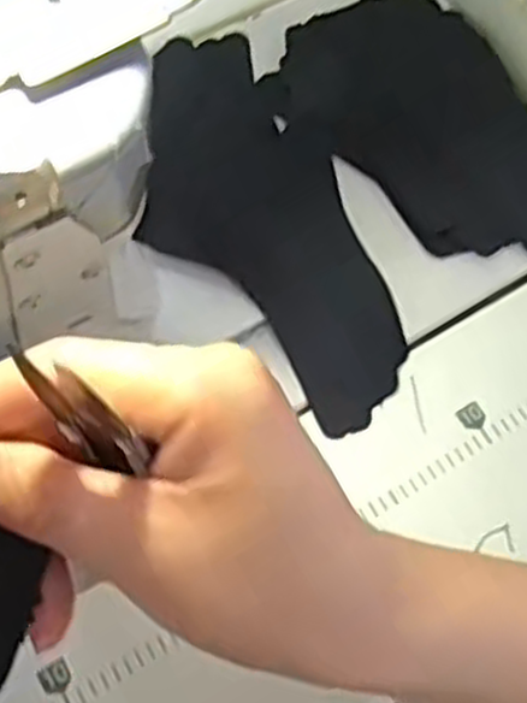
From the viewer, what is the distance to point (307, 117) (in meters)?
0.441

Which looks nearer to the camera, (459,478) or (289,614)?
(289,614)

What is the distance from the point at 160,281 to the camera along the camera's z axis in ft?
1.320

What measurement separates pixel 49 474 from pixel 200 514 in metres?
0.038

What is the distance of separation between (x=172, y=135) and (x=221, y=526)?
0.802ft

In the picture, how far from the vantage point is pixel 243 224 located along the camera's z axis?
41.8 centimetres

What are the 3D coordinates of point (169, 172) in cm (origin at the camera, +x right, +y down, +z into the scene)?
(-4.2, -7.9, 41.9)

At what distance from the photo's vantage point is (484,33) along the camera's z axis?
0.459m

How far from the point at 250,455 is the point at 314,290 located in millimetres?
194

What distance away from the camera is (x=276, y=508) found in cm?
22.8

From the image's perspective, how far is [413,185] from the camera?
43.8 centimetres

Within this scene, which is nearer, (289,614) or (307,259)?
(289,614)

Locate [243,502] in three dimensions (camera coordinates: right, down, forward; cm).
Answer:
(-0.5, 3.5, 22.7)

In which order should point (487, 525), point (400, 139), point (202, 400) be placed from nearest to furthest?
point (202, 400), point (487, 525), point (400, 139)

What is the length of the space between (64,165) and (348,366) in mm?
203

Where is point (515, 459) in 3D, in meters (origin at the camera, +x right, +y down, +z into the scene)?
(0.107, 0.046, 0.413)

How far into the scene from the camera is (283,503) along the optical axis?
0.229m

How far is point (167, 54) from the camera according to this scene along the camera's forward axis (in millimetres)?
444

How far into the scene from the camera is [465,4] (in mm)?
459

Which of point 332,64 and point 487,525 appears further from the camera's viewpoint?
point 332,64

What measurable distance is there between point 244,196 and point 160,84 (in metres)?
0.068

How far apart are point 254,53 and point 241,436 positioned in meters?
0.274

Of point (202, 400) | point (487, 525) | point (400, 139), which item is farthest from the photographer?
point (400, 139)
